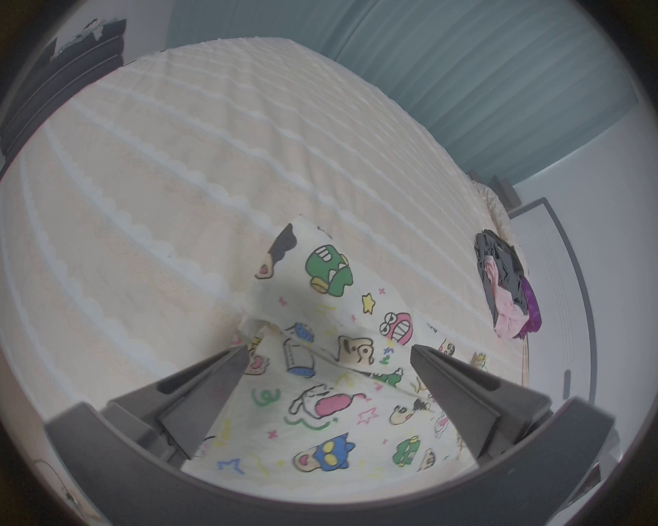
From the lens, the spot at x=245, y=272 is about 14.3cm away.
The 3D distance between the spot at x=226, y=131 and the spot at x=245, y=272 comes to 19.1cm.
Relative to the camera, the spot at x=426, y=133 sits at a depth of 73.2cm.
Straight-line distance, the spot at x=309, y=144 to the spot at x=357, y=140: 13.5cm.
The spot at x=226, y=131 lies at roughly 17.6cm from the camera.
